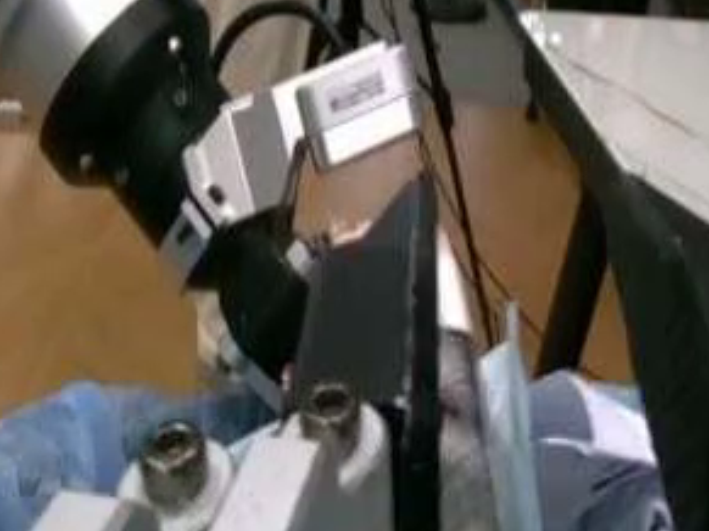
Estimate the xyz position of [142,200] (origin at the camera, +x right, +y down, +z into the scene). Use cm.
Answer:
(-7.4, -1.8, 29.1)

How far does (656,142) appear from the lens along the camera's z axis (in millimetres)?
560

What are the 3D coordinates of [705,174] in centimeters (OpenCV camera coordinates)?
(24.1, -4.7, 51.4)

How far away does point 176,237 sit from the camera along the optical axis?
0.290m

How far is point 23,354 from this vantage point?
67.23 inches

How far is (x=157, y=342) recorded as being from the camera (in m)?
1.756

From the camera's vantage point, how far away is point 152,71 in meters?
0.277

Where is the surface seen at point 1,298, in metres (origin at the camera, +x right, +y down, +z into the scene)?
(-0.779, 0.052, 1.861)

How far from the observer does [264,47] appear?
135.0 cm

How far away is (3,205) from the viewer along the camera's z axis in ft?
7.207

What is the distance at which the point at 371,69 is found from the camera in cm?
28.2

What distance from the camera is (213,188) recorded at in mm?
277
